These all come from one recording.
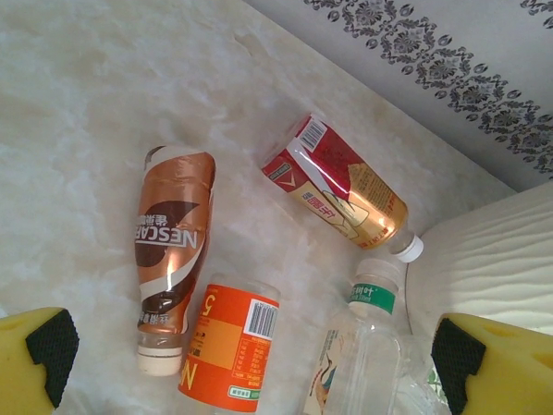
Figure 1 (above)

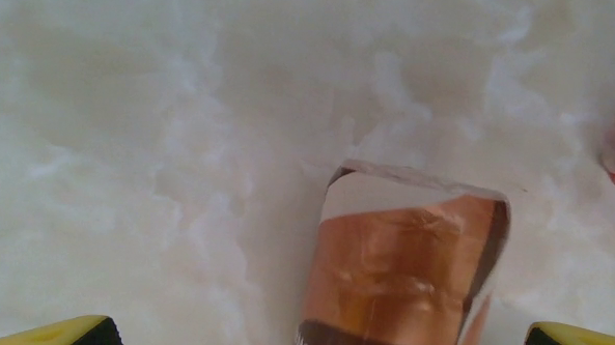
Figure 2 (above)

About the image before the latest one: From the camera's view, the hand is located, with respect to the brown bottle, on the right.
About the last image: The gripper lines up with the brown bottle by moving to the right.
